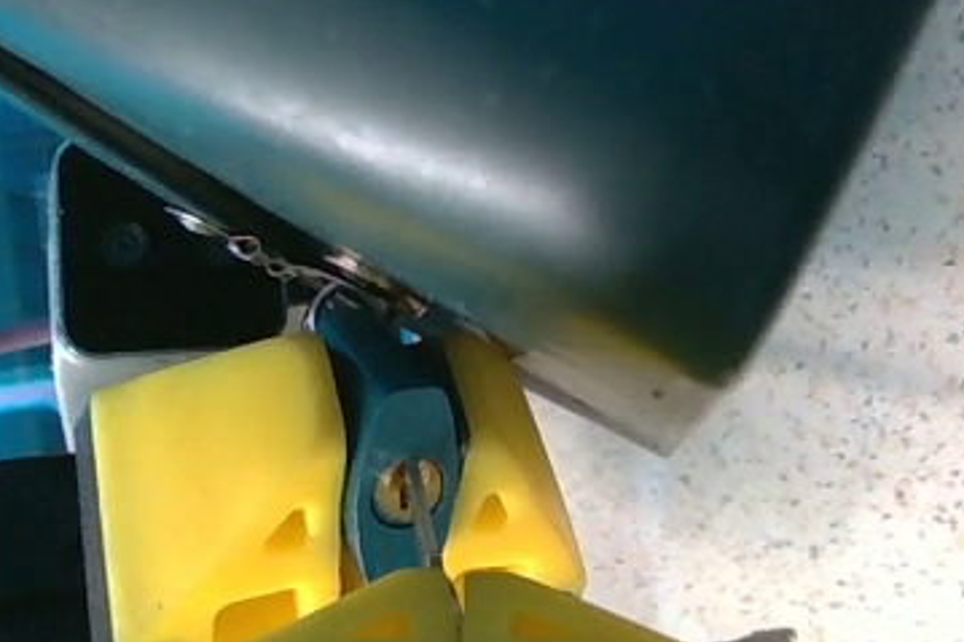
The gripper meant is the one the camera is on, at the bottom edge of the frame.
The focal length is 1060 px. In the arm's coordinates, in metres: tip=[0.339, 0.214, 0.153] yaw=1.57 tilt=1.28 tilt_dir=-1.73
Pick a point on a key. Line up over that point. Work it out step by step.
Key: pixel (422, 525)
Spot straight below the gripper: right of the image
Offset right in the image ≈ -0.024 m
Offset up in the image ≈ -0.005 m
Image right, in the arm's axes = (cos(yaw), sin(yaw)) = (cos(1.57), sin(1.57)) = (0.001, 1.000)
Image up, in the arm's axes = (-sin(yaw), cos(yaw)) = (-1.000, 0.001)
Move = offset right × image right + offset up × image up = -0.024 × (0.001, 1.000) + (-0.005) × (-1.000, 0.001) = (0.005, -0.024) m
New position = tip + move = (0.339, 0.214) + (0.005, -0.024) = (0.344, 0.190) m
Distance to move = √(0.005² + (-0.024)²) = 0.025 m
Lined up before moving (within 0.02 m)? 0.025 ≥ 0.02, so no
